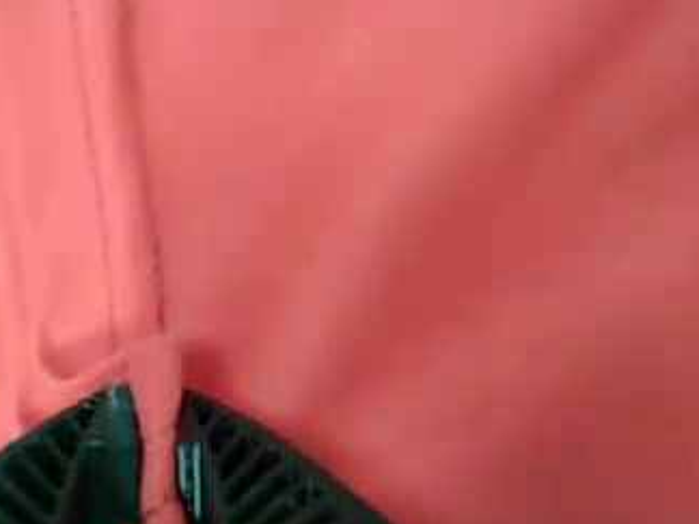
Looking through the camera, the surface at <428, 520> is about 15 cm away.
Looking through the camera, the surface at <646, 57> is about 14 cm away.
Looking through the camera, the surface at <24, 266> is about 13 cm away.
